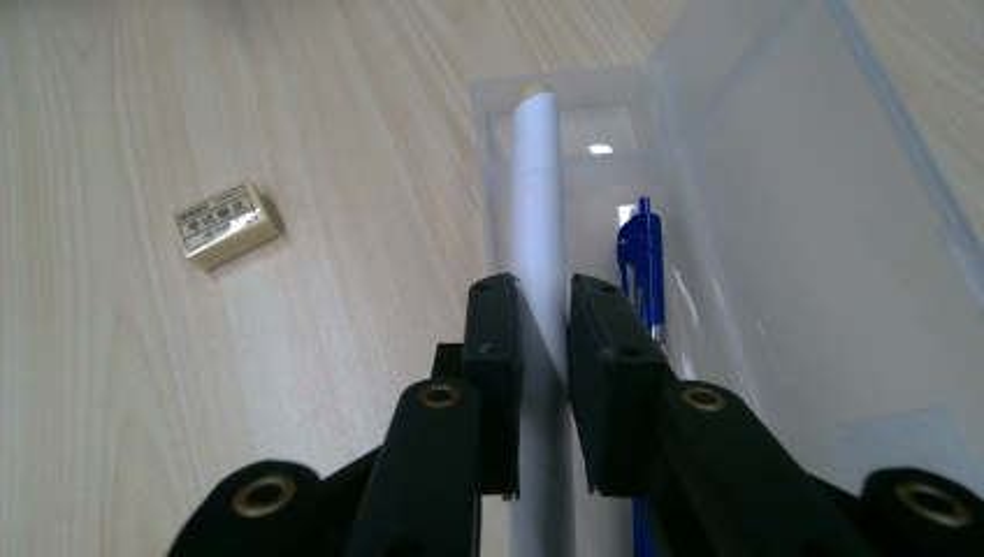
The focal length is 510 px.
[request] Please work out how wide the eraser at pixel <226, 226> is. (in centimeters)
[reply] 3.2 centimeters
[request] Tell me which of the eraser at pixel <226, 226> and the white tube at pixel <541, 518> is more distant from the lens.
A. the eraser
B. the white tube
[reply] A
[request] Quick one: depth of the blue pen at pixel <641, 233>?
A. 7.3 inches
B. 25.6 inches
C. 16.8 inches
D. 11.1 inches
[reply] A
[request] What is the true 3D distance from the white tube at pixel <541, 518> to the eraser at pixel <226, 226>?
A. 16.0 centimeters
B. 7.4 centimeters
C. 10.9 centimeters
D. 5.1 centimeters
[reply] A
